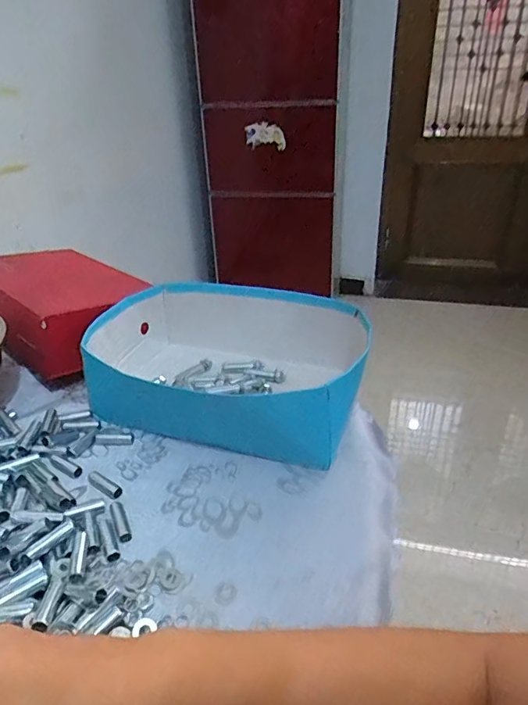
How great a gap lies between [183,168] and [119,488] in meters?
1.662

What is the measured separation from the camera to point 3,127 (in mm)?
1085

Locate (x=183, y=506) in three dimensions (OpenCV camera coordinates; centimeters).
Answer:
(-7.4, 14.2, 44.1)

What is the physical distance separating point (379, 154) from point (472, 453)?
5.129ft

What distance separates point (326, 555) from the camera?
39.1cm

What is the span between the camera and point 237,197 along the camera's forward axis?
7.003ft

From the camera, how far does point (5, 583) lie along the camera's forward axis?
34.8cm

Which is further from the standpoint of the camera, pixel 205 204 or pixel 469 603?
pixel 205 204

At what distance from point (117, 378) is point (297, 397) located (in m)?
0.184

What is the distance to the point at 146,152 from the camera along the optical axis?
1788 mm

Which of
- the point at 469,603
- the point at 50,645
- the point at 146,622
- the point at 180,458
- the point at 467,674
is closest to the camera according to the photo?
the point at 50,645

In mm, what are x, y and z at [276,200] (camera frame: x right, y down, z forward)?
(57, -667, 2098)

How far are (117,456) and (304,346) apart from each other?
276 millimetres

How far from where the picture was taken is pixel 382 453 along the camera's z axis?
1.646ft

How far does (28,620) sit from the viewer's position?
1.096ft

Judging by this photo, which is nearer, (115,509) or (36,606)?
(36,606)

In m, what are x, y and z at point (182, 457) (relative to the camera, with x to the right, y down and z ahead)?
(-0.085, 0.110, 0.499)

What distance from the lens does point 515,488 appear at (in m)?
1.430

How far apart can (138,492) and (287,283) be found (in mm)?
2080

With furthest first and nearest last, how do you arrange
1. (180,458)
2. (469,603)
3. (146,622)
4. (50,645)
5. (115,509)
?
(469,603) > (180,458) > (115,509) > (146,622) > (50,645)

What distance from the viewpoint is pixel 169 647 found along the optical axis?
10.23 inches

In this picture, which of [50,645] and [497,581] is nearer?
[50,645]

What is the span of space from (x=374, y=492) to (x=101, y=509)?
255 mm
